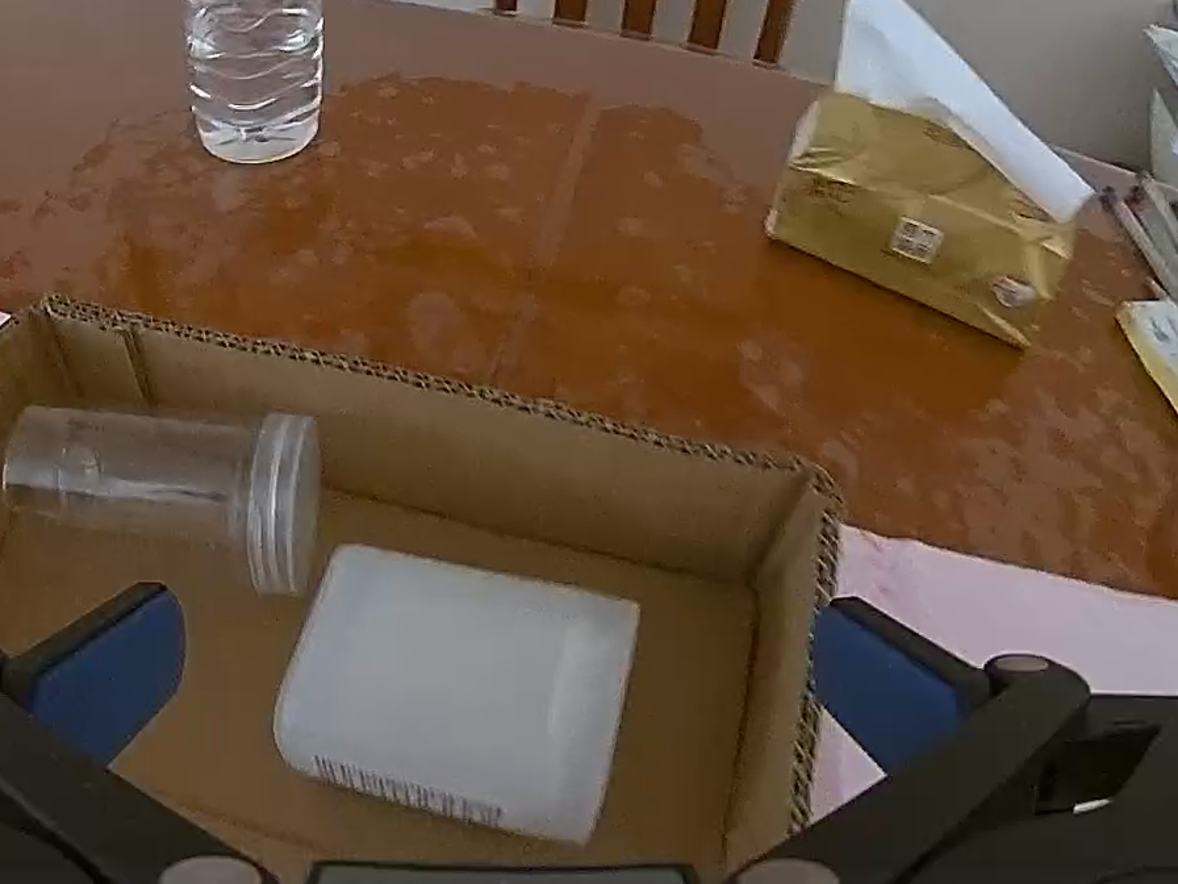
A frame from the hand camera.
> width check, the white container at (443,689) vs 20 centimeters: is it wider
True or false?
false
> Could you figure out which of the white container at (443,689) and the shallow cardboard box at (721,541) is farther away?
the shallow cardboard box
